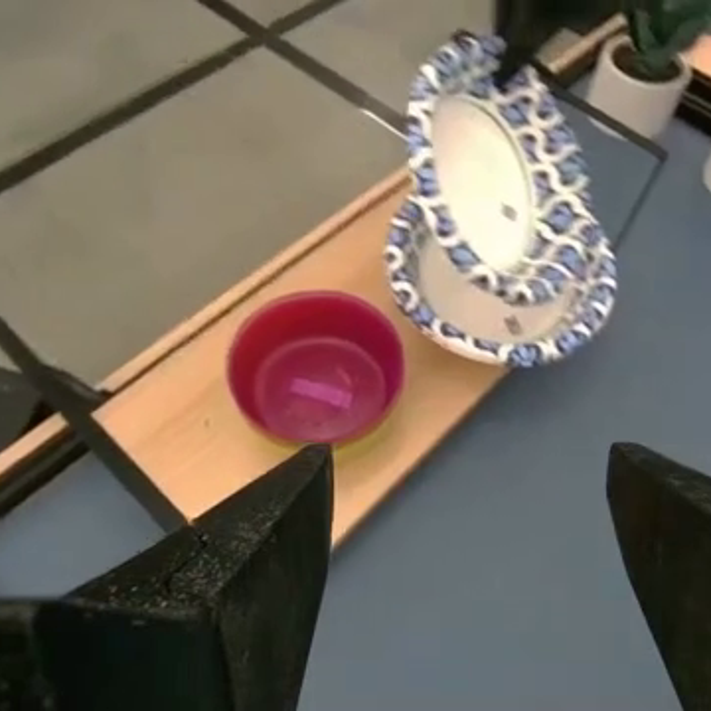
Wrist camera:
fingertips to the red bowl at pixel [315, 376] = 36.0 centimeters.
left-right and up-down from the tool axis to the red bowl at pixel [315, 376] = Left 8.3 centimeters, down 11.1 centimeters.
